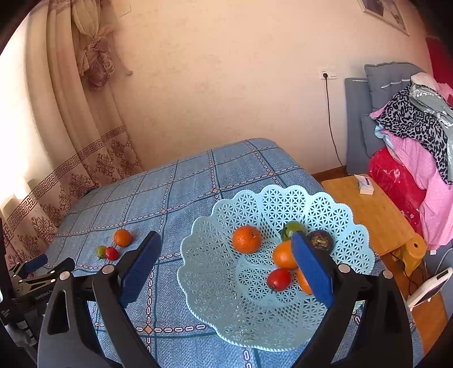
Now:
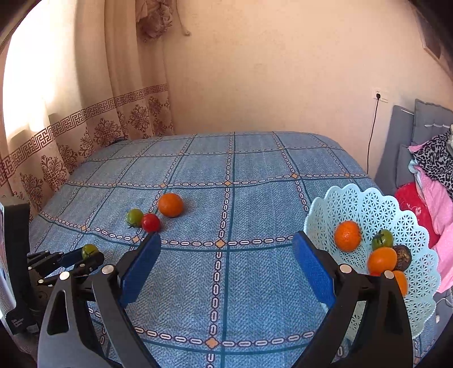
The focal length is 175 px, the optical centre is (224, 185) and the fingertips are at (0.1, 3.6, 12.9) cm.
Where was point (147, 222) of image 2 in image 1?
[108, 253]
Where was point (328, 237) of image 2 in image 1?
[228, 245]
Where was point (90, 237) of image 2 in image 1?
[77, 271]
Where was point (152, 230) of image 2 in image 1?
[113, 258]
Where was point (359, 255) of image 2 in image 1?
[268, 252]
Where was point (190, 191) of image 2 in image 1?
[138, 223]
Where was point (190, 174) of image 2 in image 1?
[138, 210]
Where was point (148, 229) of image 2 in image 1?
[110, 258]
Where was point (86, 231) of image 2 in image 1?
[74, 268]
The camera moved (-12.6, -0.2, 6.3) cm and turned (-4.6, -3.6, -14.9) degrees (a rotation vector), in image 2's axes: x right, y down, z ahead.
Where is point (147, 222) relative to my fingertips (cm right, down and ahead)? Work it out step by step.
In image 1: (108, 253)
Lens distortion: too large to triangulate
Depth by eye ~ 22.8 cm
Right of the camera ~ -10.9 cm
Down from the camera ~ 5.3 cm
From the fingertips = (right, down, depth) - fingertips = (-10.9, 5.3, 22.8) - (0.1, 3.6, 12.9) = (-11.0, 1.7, 9.9) cm
Between the fingers? no
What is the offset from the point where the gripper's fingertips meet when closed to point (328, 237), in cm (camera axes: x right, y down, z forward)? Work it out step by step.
In image 1: (228, 245)
Lens distortion: too large to triangulate
Depth by eye ~ 17.6 cm
Right of the camera ~ 12.5 cm
Down from the camera ~ 6.3 cm
From the fingertips = (right, down, depth) - fingertips = (12.5, 6.3, 17.6) - (0.1, 3.6, 12.9) = (12.4, 2.7, 4.7) cm
Between the fingers? no
